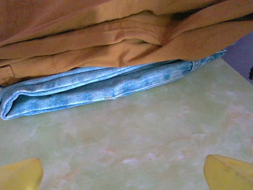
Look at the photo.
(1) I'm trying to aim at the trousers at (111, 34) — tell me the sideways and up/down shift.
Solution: 1.3 cm left; 6.3 cm up.
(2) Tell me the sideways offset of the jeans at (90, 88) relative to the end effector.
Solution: 4.0 cm left.
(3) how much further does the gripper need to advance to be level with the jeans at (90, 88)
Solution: About 12.7 cm.
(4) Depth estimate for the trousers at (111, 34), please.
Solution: About 19.6 cm.
